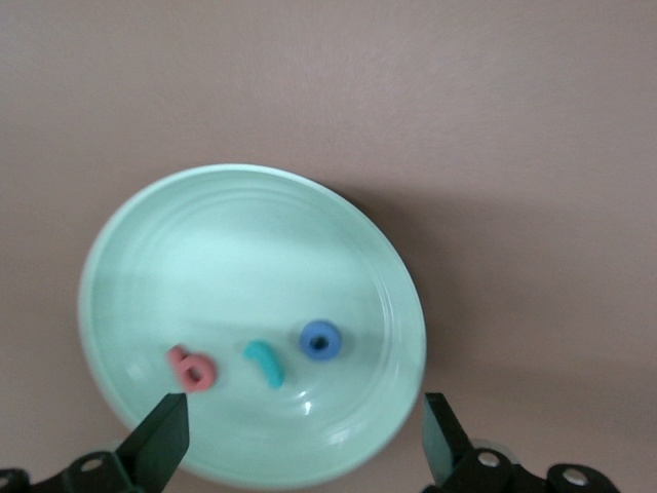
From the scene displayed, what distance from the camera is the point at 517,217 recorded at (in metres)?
0.212

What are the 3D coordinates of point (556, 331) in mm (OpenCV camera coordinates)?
(129, 46, 226)

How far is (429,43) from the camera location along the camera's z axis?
195 mm

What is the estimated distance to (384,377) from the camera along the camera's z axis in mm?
229

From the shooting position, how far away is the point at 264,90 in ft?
0.684

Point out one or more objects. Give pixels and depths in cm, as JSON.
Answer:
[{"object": "green plate", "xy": [154, 268], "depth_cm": 23.5}]

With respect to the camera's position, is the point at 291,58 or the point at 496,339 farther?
the point at 496,339

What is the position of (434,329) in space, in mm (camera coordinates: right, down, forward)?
(60, 46, 233)

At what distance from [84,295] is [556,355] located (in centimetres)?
27.3

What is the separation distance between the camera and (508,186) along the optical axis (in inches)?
8.19

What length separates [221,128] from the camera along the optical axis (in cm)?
21.6

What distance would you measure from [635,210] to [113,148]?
285 millimetres

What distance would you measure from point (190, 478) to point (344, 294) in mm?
181

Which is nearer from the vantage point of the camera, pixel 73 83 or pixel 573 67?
pixel 573 67

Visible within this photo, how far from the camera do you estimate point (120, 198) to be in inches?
9.15

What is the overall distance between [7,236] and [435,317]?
268 millimetres

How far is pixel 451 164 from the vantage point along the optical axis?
0.208 m

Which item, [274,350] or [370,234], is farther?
[274,350]
